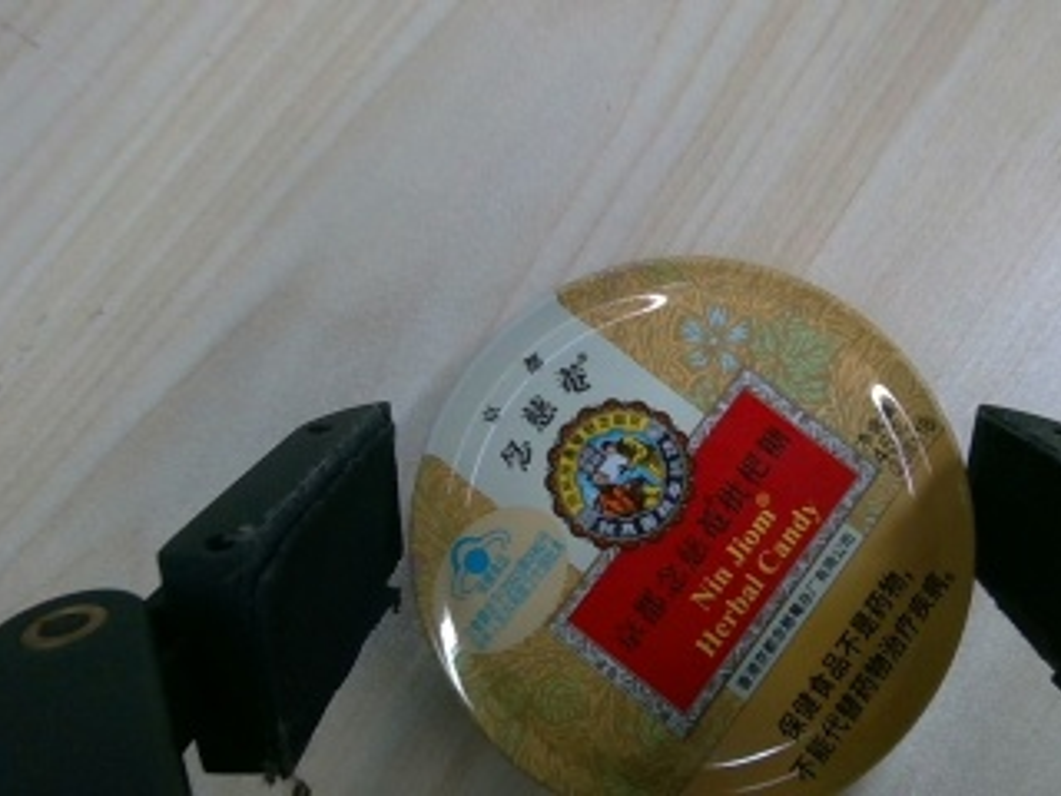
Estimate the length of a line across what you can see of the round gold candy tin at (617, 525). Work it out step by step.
Real span: about 6.9 cm
Endpoints: (412, 525), (969, 525)
Span in the image = 969 - 412 = 557 px
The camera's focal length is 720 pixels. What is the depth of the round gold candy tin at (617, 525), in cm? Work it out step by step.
Distance from the camera = focal length * real span / span in the image = 720 * 6.9 / 557 = 8.9 cm
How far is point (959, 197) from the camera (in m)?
0.119
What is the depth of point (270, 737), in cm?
6.5
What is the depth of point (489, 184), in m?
0.119
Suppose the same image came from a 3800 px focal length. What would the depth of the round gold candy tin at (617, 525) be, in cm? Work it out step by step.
Distance from the camera = focal length * real span / span in the image = 3800 * 6.9 / 557 = 47.1 cm
